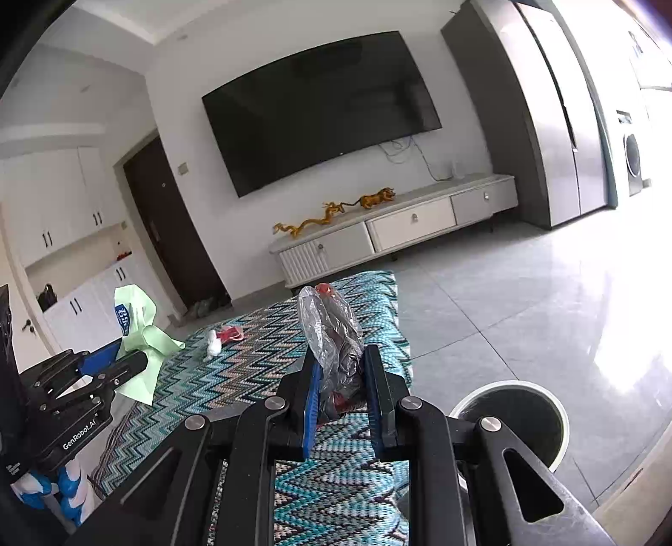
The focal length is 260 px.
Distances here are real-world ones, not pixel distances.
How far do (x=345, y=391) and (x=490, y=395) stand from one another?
1.552ft

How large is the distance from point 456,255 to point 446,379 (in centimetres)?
98.1

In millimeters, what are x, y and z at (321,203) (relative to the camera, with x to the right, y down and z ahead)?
(-100, -487, 1797)

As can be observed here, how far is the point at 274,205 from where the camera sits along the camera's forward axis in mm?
1791

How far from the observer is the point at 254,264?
6.437ft

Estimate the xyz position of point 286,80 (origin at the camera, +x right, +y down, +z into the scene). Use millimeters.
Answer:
(-346, -1340, 1438)

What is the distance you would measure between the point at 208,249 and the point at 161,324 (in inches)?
50.23

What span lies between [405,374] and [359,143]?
164.6 cm

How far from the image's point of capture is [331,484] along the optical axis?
19.3cm

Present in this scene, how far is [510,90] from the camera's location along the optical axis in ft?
3.552

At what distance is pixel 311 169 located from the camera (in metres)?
1.718

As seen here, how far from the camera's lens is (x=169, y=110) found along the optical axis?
1504mm

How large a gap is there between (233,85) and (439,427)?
2.091 meters

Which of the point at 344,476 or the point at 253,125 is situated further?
the point at 253,125

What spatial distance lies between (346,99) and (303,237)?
100.8 centimetres

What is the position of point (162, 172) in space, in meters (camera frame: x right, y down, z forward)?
(-1.847, -1.087, 2.202)

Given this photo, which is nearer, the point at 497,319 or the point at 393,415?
the point at 393,415

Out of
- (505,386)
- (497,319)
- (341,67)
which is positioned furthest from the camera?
(341,67)

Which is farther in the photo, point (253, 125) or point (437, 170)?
point (437, 170)

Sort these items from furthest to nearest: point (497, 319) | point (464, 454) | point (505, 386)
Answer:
point (497, 319)
point (505, 386)
point (464, 454)

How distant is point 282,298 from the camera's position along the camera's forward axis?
1832mm

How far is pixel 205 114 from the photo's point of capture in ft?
5.074

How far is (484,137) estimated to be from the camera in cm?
164.4
